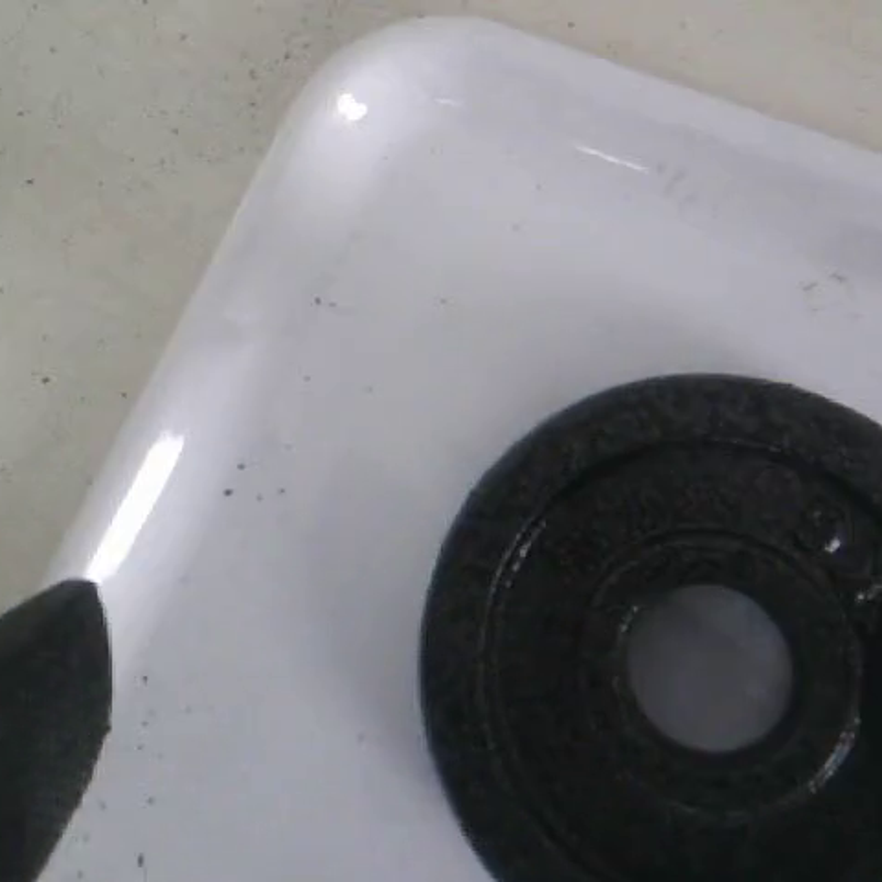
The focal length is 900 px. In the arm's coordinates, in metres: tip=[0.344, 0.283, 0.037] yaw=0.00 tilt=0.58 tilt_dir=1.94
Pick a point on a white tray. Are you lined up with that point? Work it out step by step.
White tray: pixel (467, 276)
Where the gripper would land: (522, 630)
Gap right in the picture ≈ -0.014 m
Gap up in the picture ≈ 0.064 m
Picture right, in the arm's axes = (cos(yaw), sin(yaw)) = (cos(0.00), sin(0.00)) = (1.000, 0.000)
Picture up, in the arm's axes = (-sin(yaw), cos(yaw)) = (0.000, 1.000)
Move = gap right × picture right + gap up × picture up = -0.014 × (1.000, 0.000) + 0.064 × (0.000, 1.000) = (-0.014, 0.064) m
New position = tip + move = (0.344, 0.283) + (-0.014, 0.064) = (0.330, 0.347) m
Length of the move = √((-0.014)² + 0.064²) = 0.066 m
Lined up (within 0.02 m)? 0.066 ≥ 0.02, so no
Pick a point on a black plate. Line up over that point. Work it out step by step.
Black plate: pixel (539, 609)
Where the gripper would land: (522, 630)
Gap right in the picture ≈ 0.002 m
Gap up in the picture ≈ 0.003 m
Picture right, in the arm's axes = (cos(yaw), sin(yaw)) = (cos(0.00), sin(0.00)) = (1.000, 0.000)
Picture up, in the arm's axes = (-sin(yaw), cos(yaw)) = (0.000, 1.000)
Move = gap right × picture right + gap up × picture up = 0.002 × (1.000, 0.000) + 0.003 × (0.000, 1.000) = (0.002, 0.003) m
New position = tip + move = (0.344, 0.283) + (0.002, 0.003) = (0.346, 0.286) m
Length of the move = √(0.002² + 0.003²) = 0.004 m
Lined up to begin with (within 0.02 m)? 0.004 < 0.02, so yes
